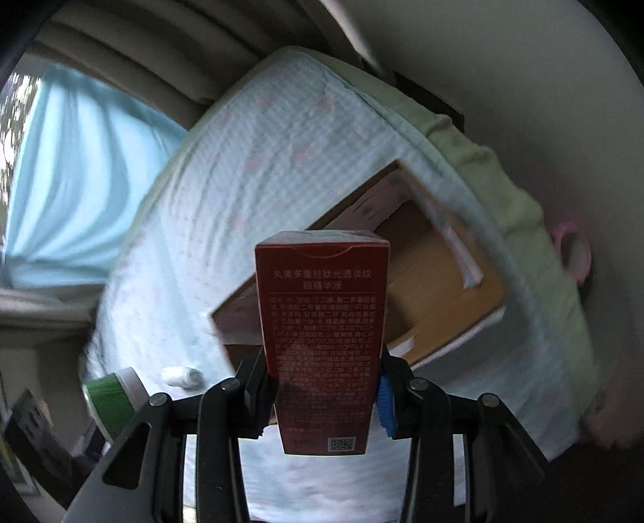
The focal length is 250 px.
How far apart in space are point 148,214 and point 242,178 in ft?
1.39

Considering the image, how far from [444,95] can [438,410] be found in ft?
1.98

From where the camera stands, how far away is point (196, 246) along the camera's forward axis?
48.3cm

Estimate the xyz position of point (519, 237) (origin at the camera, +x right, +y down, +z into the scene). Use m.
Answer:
(0.248, -0.042, 0.236)

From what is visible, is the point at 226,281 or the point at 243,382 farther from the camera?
the point at 226,281

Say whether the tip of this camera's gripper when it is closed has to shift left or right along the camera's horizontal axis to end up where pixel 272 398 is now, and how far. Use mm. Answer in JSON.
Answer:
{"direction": "left", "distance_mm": 20}

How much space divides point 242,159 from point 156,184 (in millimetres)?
400

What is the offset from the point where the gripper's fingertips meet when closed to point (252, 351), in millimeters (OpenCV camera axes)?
(-102, 79, 206)

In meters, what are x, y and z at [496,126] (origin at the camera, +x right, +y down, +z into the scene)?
(0.330, -0.275, 0.321)

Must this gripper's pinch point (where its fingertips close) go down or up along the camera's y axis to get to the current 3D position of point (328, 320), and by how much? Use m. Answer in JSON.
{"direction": "up", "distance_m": 0.021}

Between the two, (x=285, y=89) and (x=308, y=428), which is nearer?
(x=308, y=428)

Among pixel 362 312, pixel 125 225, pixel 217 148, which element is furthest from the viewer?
pixel 125 225

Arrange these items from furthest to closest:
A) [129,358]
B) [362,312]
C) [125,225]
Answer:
1. [125,225]
2. [129,358]
3. [362,312]

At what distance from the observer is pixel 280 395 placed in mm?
85

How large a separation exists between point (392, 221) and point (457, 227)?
12.0 cm

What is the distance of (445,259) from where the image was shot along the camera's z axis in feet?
0.89

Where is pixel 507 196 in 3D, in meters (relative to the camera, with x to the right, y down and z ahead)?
(0.246, -0.100, 0.250)

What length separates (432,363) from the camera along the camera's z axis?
267 mm

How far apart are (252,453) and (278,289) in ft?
1.61

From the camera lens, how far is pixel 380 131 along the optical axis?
12.50 inches

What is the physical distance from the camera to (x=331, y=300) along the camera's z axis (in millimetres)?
76

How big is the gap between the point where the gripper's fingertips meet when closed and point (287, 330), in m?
0.06

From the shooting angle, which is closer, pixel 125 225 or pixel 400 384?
pixel 400 384

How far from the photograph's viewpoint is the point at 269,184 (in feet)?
1.32

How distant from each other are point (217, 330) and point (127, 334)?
2.194 ft

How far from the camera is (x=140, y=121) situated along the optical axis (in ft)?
1.91

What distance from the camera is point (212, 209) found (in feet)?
1.53
